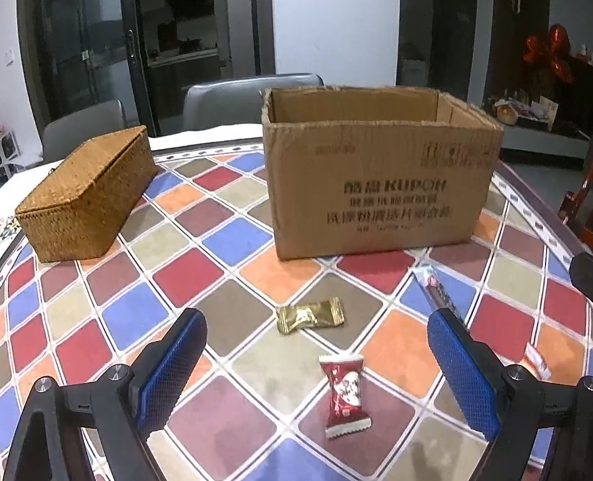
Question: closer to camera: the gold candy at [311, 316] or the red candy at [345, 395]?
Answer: the red candy

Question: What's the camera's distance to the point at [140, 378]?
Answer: 7.0cm or so.

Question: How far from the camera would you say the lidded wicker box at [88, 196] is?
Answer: That's 30.6cm.

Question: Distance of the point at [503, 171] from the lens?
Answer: About 45.5cm.

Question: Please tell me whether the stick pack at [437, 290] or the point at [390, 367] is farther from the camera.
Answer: I'd go with the stick pack at [437, 290].

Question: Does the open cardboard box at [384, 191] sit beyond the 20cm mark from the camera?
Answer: Yes.

